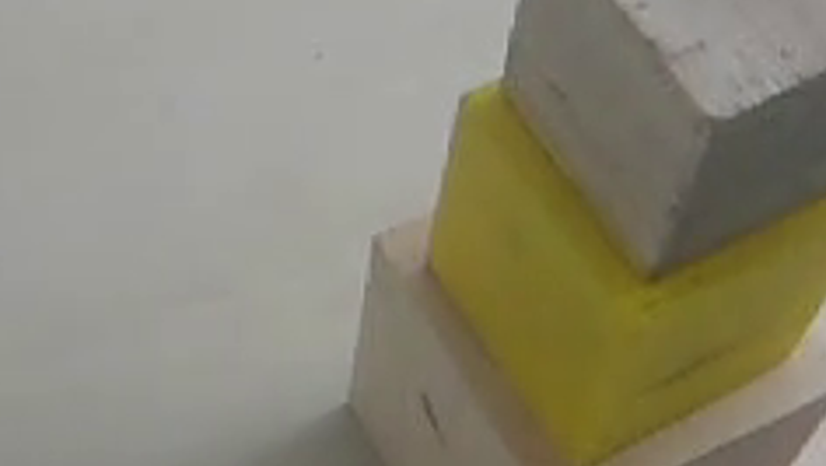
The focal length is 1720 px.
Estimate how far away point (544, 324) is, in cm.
34.0
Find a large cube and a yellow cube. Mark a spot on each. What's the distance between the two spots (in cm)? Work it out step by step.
Large cube: at (719, 26), depth ≈ 27.8 cm
Yellow cube: at (610, 352), depth ≈ 32.3 cm
Difference across the image ≈ 5.1 cm
Depth difference = 32.3 - 27.8 = 4.5 cm
Total distance = sqrt(difference across the image^2 + depth difference^2) = sqrt(5.1^2 + 4.5^2) = 6.8 cm
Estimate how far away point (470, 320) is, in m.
0.370
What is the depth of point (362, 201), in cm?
48.5
